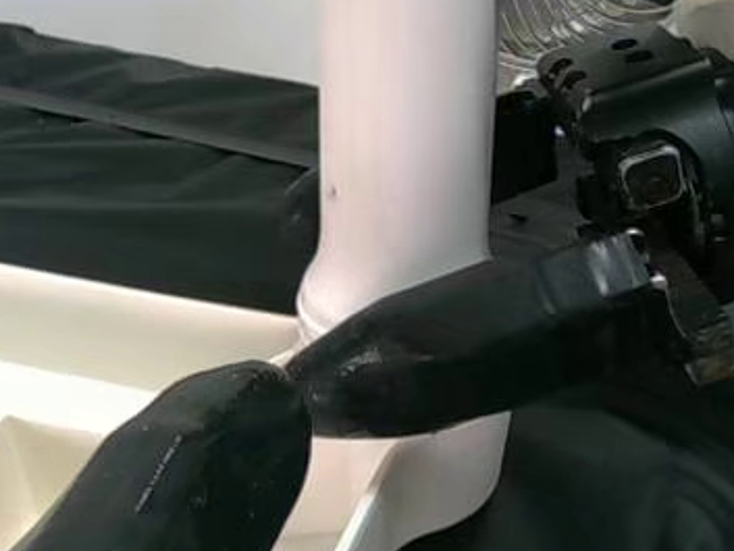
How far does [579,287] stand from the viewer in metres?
0.132

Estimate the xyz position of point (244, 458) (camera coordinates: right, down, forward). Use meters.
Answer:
(-0.011, 0.017, 0.081)

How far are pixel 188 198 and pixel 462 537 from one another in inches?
8.23

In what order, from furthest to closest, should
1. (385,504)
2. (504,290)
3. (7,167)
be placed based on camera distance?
(7,167) → (385,504) → (504,290)

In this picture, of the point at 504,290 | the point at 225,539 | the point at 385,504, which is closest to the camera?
the point at 225,539

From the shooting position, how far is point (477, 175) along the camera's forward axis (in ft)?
0.565

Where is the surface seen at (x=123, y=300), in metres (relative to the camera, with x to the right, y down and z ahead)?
(-0.058, 0.006, 0.213)

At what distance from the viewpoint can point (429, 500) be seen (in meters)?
0.195

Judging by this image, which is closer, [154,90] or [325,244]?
[325,244]

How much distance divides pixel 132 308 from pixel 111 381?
0.022 meters

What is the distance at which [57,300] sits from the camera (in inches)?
8.55

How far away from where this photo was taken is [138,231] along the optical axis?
0.339 m

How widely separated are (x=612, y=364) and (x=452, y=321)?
2.8cm

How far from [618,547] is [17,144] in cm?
32.8

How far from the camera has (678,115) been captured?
0.155 m

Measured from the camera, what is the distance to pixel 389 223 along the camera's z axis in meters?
0.174

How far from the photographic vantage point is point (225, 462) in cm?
7.7

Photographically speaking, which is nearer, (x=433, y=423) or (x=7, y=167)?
(x=433, y=423)

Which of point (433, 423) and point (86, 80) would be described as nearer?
point (433, 423)

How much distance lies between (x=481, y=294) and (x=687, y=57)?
0.070 metres

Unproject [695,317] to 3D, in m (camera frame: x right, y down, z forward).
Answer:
(0.055, 0.007, 0.134)

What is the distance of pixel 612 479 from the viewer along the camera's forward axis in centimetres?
22.3

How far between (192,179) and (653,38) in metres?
0.249
